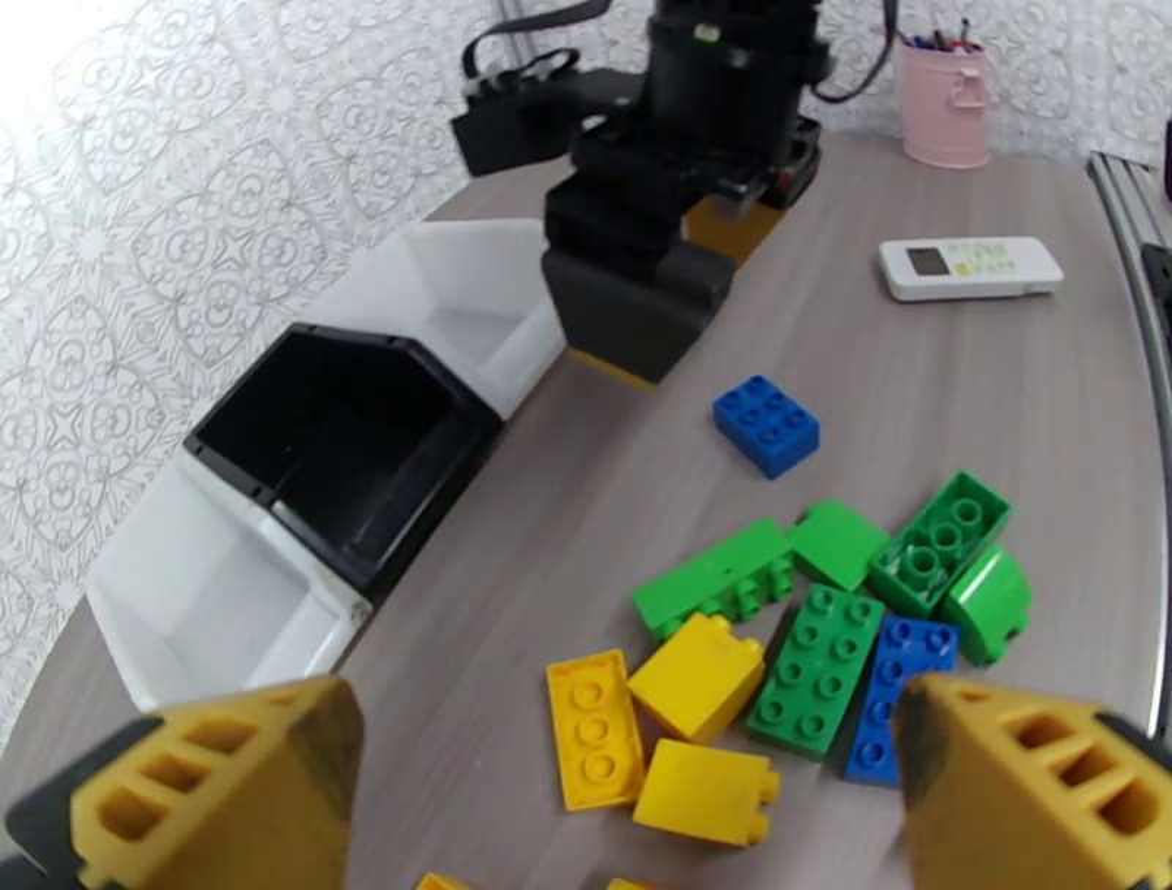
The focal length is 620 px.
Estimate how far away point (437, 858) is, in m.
0.20
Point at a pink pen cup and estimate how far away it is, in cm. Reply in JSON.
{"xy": [942, 85], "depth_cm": 40.8}
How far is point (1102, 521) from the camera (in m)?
0.21
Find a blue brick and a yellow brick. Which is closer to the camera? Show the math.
Blue brick: at (766, 425), depth ≈ 28.9 cm
Yellow brick: at (705, 672), depth ≈ 20.1 cm
Compare the depths: 20.1 < 28.9
Closer: yellow brick
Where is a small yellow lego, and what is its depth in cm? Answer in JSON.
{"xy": [599, 745], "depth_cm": 21.1}
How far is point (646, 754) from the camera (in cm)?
21.3
